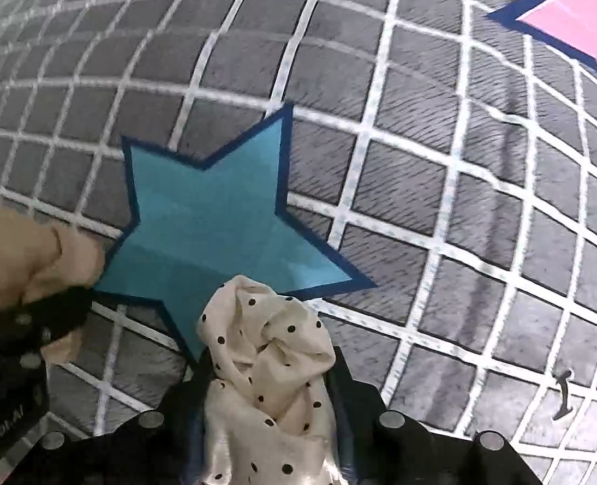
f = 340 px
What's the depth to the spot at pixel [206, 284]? 129 millimetres.
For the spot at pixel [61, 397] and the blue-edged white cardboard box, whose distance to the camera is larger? I don't see any blue-edged white cardboard box in this image.
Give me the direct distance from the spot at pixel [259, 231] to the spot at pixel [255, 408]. 66 millimetres.
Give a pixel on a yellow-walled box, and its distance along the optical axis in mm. There isn't a yellow-walled box in this view.
